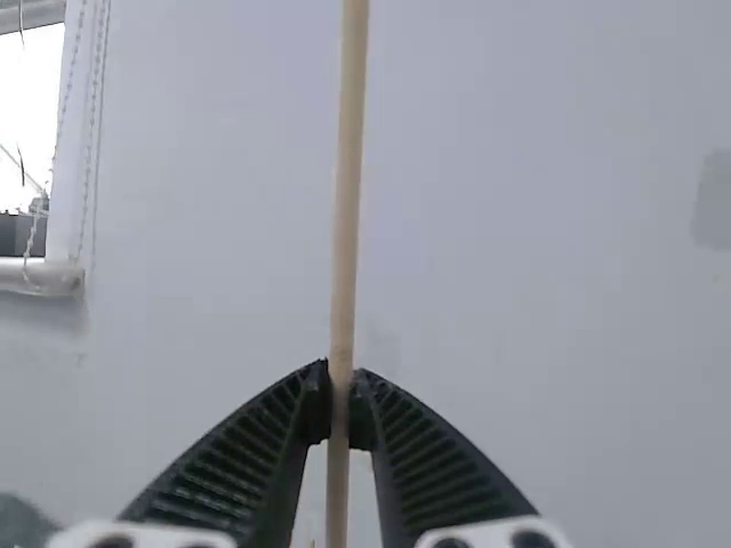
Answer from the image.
Question: Please verify whether the lens is less than 1 m from the spot at pixel x=177, y=80. (Y/N)
Answer: Y.

Question: Please report the distance between the lens and the spot at pixel x=667, y=380. Give it in metres.
Answer: About 0.317 m.

Question: Give the 3D distance separating the spot at pixel x=104, y=224 and the spot at pixel x=707, y=444. Give it in metres.
Answer: About 0.523 m.

Question: Taking depth into account, what's the distance between the spot at pixel x=505, y=254 and the spot at pixel x=523, y=19? Give it in metres.
Answer: About 0.155 m.

